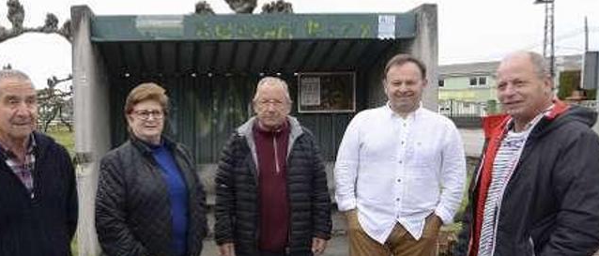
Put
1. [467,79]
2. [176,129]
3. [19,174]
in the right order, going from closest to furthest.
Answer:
[19,174]
[176,129]
[467,79]

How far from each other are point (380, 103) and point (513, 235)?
4.47 m

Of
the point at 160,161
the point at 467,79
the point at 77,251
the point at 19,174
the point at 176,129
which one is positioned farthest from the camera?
the point at 467,79

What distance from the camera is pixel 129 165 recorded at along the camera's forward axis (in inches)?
118

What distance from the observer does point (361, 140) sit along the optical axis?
3563 mm

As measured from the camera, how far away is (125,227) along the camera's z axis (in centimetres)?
292

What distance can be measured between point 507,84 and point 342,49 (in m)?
4.38

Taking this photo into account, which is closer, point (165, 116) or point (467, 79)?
point (165, 116)

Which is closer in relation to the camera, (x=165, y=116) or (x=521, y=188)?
(x=521, y=188)

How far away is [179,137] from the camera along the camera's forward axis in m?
7.47

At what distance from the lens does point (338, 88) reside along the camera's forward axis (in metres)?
7.71

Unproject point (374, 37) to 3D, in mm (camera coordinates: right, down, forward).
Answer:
(672, -841, 5885)

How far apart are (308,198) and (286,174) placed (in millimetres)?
190

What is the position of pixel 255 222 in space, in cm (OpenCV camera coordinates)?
(-25, 54, 341)

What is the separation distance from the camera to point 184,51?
6.77m

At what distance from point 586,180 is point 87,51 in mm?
4242

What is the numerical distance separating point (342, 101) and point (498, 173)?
493cm

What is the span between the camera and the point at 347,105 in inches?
305

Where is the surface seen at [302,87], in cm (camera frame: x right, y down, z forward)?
(2, -50, 768)

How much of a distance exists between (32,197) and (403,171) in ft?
6.60

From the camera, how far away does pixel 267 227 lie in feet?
11.2

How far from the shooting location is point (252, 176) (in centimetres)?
341

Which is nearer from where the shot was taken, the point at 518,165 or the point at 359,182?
the point at 518,165
